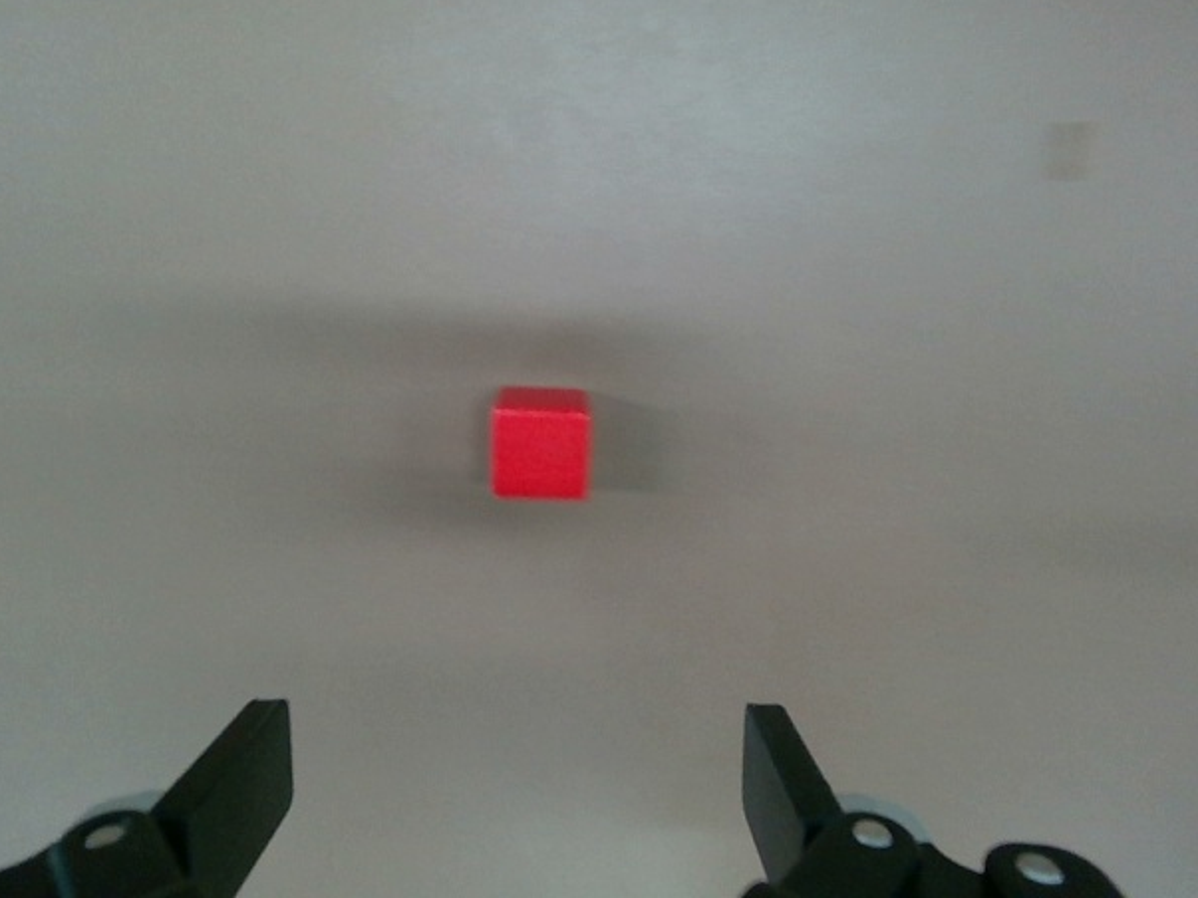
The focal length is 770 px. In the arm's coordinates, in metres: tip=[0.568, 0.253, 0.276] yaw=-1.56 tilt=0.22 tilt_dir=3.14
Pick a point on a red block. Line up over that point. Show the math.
Red block: pixel (543, 426)
Spot straight below the gripper: (548, 413)
Offset right in the image ≈ -0.002 m
Offset up in the image ≈ -0.006 m
Image right, in the arm's axes = (cos(yaw), sin(yaw)) = (cos(-1.56), sin(-1.56)) = (0.011, -1.000)
Image up, in the arm's axes = (-sin(yaw), cos(yaw)) = (1.000, 0.011)
Move = offset right × image right + offset up × image up = -0.002 × (0.011, -1.000) + (-0.006) × (1.000, 0.011) = (-0.006, 0.002) m
Target = tip + move = (0.568, 0.253) + (-0.006, 0.002) = (0.562, 0.255) m
Length of the move = √((-0.006)² + 0.002²) = 0.006 m
Already lined up (within 0.02 m)? 0.006 < 0.02, so yes
